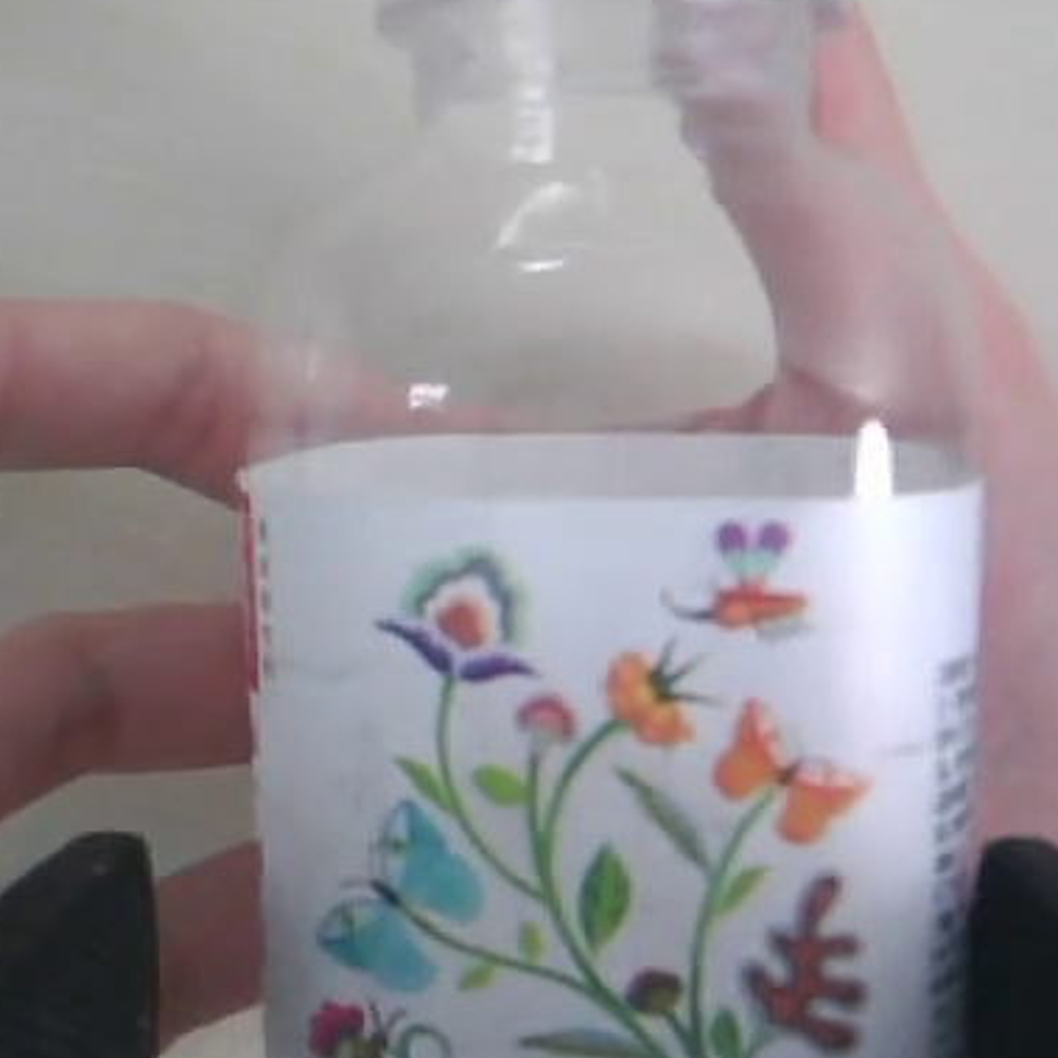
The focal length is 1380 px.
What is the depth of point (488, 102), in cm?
10.3
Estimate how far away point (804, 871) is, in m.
0.093
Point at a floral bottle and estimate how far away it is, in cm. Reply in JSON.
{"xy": [614, 502], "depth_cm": 9.0}
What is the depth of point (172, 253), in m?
0.210
